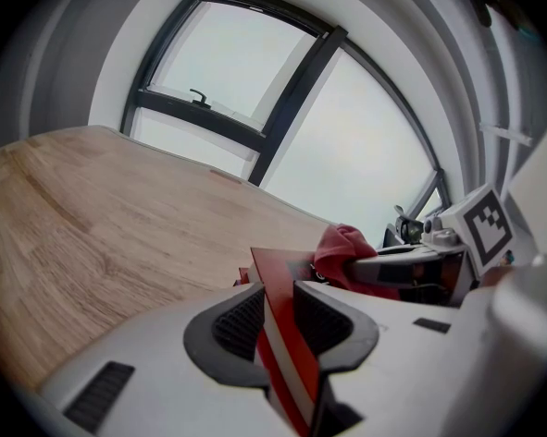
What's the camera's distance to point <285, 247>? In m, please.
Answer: 0.287
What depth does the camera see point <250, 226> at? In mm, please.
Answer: 287
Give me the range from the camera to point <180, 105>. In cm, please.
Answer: 55.6
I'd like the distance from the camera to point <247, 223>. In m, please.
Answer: 0.293
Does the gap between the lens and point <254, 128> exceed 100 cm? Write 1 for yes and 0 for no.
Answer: 0
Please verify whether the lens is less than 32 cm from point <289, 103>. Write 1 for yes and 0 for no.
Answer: 0
